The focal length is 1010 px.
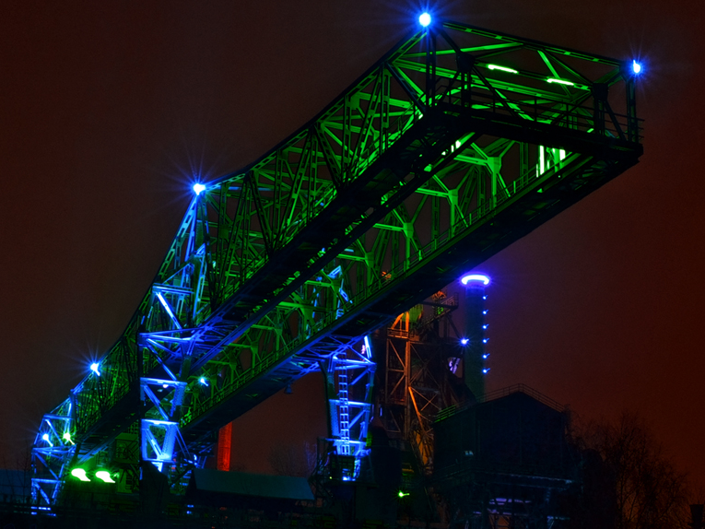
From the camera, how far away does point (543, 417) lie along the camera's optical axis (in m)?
57.3

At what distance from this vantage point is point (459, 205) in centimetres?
3503

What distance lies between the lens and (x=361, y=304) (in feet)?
132

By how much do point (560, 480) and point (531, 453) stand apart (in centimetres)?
230

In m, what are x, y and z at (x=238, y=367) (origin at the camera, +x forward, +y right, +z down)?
(58.68, -6.61, 5.95)

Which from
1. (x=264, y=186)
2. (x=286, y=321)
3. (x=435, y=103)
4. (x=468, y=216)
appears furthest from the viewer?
(x=286, y=321)

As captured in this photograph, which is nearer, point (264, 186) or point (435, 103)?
point (435, 103)

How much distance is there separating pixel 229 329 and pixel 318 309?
15.0 ft

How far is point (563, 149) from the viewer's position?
2824 centimetres

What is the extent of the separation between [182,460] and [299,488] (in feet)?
25.1

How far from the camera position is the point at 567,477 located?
180 ft

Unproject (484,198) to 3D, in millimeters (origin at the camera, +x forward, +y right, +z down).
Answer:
(33230, 4343, -2172)

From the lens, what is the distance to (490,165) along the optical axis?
107 ft

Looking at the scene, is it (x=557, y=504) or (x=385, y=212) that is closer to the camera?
(x=385, y=212)

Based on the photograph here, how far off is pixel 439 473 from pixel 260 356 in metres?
14.5

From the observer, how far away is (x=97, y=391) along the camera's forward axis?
72029 mm

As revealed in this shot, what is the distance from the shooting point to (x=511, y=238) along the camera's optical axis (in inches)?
1286

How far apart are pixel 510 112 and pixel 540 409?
32796 millimetres

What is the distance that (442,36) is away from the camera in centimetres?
2766

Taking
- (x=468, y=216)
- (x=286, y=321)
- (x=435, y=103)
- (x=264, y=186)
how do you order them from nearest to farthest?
(x=435, y=103), (x=468, y=216), (x=264, y=186), (x=286, y=321)

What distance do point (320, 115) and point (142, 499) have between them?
17.3 m

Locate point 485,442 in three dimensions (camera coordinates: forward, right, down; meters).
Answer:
(57.11, 7.52, 10.11)

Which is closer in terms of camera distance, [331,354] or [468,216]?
[468,216]
